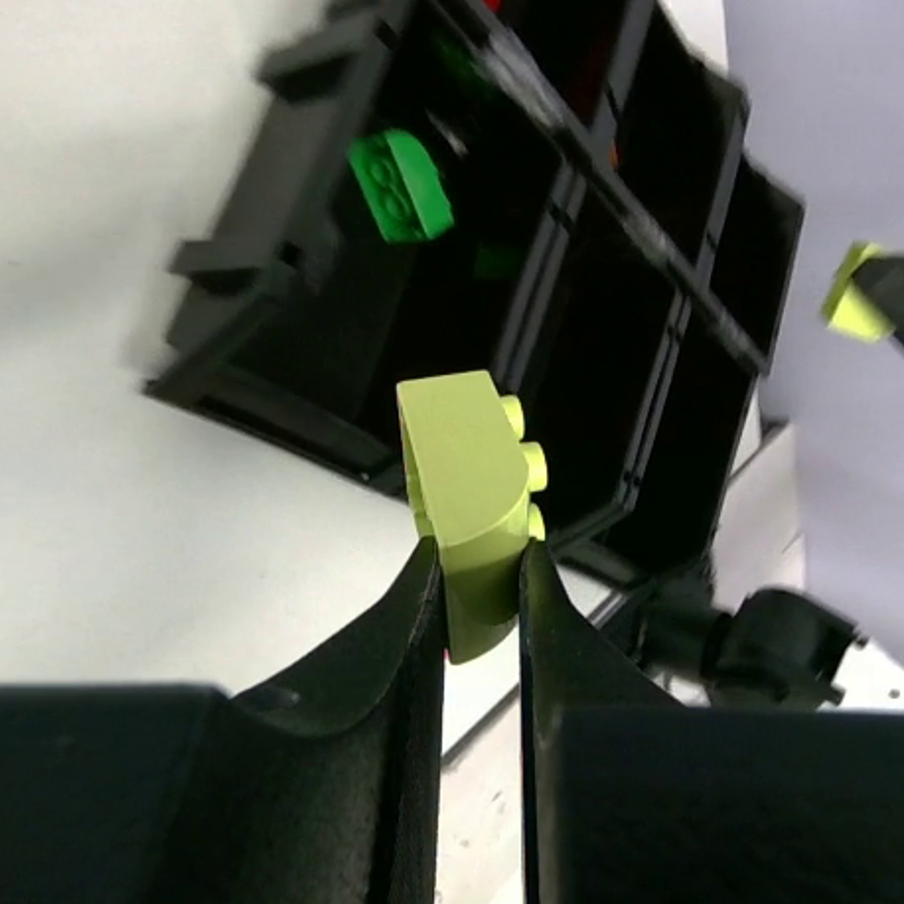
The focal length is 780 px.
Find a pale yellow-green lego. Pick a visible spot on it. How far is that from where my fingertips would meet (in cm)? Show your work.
Where the fingertips would meet: pixel (487, 551), depth: about 14.9 cm
Pale yellow-green lego: pixel (474, 474), depth: about 13.7 cm
Ahead = object depth - fingertip depth = 13.7 - 14.9 = -1.2 cm
Right of the fingertips: about -0.2 cm
Down from the fingertips: about -1.5 cm
Total distance = sqrt(ahead^2 + right^2 + down^2) = sqrt((-1.2)^2 + (-0.2)^2 + (-1.5)^2) = 1.9 cm
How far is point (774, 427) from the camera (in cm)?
77.3
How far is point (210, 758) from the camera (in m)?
0.037
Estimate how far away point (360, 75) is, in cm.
26.5
